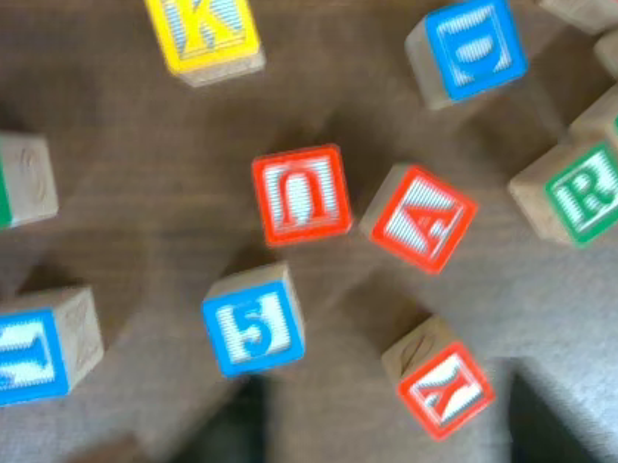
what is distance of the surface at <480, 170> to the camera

About 196 mm.

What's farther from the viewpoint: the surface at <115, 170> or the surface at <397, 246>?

The surface at <115, 170>.

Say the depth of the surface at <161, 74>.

About 190 mm.

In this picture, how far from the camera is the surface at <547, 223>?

About 183 mm.

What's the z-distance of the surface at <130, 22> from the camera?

About 188 mm.

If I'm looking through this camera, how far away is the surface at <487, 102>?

About 192 mm.

